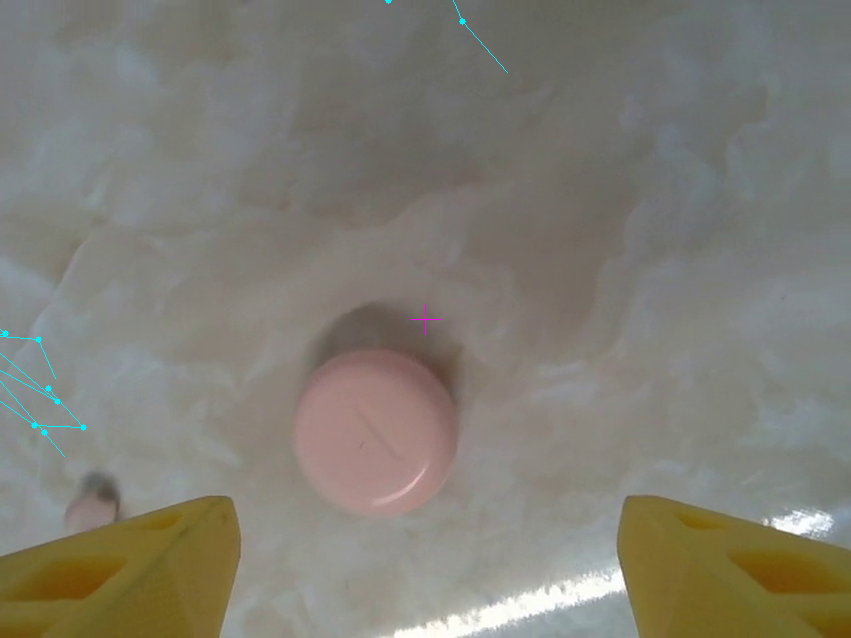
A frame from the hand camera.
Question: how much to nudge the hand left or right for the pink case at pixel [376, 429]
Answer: 1.4 centimeters to the left.

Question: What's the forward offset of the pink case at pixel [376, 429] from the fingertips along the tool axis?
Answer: 4.9 centimeters.

